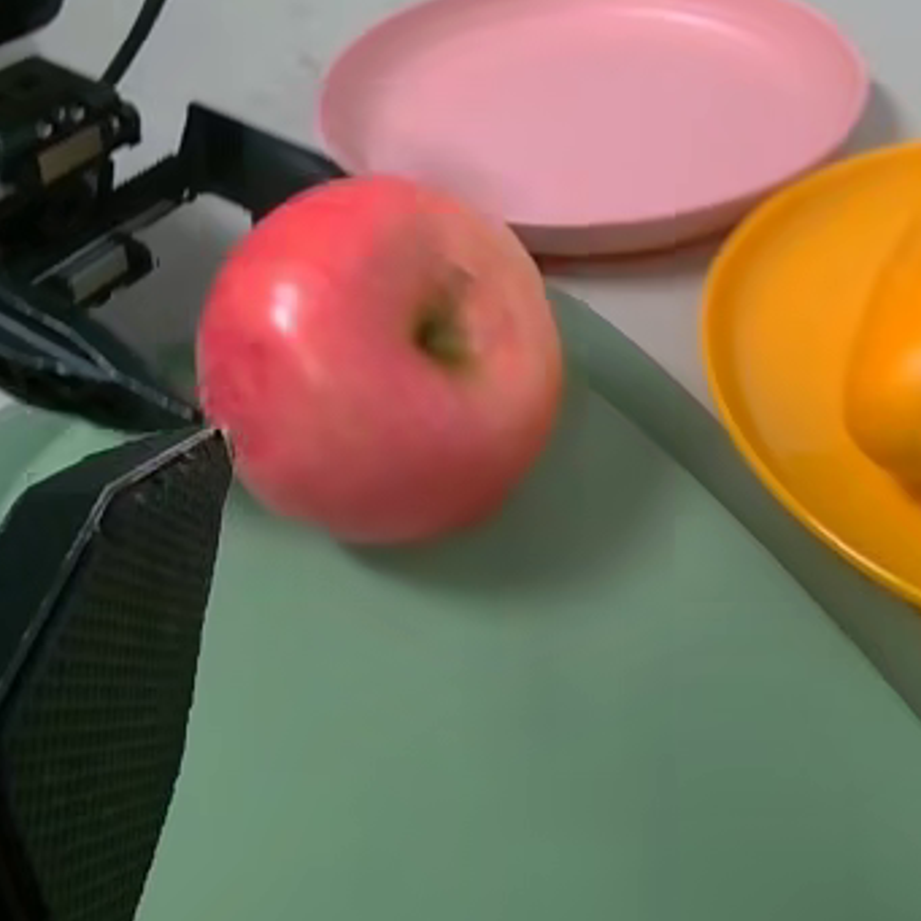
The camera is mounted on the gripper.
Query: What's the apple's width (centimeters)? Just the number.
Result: 8
